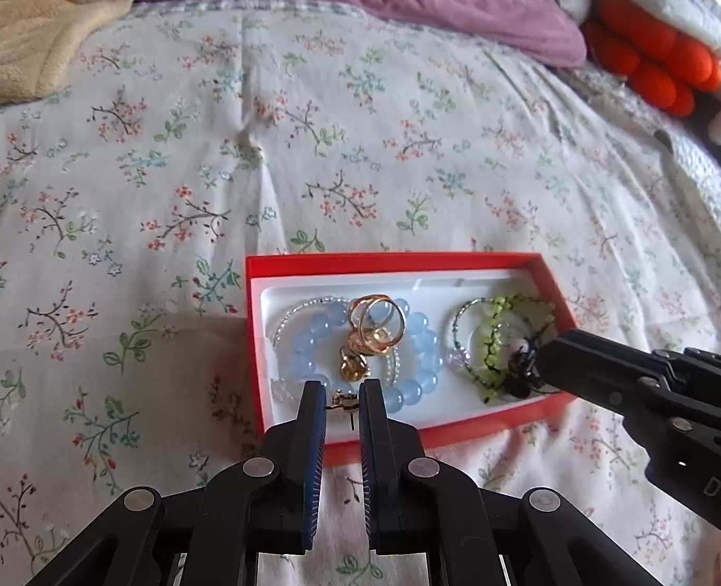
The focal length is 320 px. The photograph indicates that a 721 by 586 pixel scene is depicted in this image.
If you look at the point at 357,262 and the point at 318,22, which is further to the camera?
the point at 318,22

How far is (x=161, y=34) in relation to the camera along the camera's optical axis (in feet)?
0.969

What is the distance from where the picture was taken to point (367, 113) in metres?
0.325

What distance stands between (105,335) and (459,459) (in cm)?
21.0

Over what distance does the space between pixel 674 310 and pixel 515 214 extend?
0.220 metres

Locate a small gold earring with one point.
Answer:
(343, 399)

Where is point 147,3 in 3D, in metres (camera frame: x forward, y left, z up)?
(0.373, 0.305, 0.419)

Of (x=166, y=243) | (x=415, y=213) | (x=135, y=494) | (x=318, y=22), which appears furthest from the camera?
(x=318, y=22)

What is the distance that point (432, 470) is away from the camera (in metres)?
0.076

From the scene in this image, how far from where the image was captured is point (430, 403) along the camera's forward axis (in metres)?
0.176

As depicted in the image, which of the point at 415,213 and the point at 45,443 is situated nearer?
the point at 45,443

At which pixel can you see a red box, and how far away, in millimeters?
(257, 353), 162 millimeters

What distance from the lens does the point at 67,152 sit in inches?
9.62

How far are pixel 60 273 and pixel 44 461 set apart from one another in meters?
0.117

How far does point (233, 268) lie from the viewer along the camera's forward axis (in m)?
0.226

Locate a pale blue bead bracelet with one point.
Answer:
(423, 334)

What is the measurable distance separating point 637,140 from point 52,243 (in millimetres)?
712

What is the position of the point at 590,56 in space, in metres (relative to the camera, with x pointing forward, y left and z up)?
(0.642, -0.536, 0.539)

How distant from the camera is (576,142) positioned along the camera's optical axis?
1.292 feet

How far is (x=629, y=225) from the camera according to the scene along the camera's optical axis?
14.15 inches
